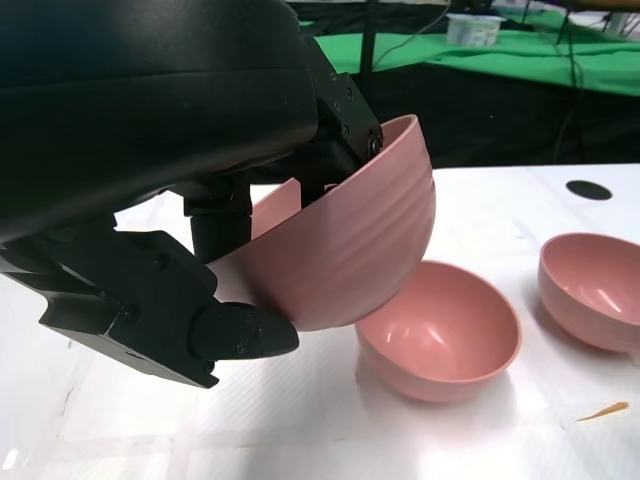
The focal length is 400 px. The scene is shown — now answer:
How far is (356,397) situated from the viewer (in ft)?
0.96

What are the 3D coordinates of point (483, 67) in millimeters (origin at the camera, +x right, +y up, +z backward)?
(314, 342, -780)

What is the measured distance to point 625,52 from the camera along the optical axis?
0.89 metres

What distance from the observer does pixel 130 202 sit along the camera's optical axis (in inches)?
2.68

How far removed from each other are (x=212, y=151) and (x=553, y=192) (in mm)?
598

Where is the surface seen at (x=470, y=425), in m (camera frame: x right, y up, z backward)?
(0.102, -0.131, -0.277)

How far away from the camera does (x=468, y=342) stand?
316mm

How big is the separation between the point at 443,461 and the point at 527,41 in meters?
0.98

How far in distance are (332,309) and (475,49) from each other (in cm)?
84.9

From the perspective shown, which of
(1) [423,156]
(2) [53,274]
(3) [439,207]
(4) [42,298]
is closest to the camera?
(2) [53,274]

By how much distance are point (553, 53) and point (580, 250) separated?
66.9 cm

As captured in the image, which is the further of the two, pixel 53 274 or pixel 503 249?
pixel 503 249

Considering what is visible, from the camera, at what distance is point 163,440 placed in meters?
0.26

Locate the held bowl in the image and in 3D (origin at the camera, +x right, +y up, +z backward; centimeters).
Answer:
[350, 251], at (0.8, -0.4, -12.6)

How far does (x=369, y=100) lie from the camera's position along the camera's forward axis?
78.5 cm

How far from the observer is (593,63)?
2.705ft

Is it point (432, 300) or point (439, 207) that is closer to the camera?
point (432, 300)

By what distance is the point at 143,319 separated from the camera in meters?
0.09
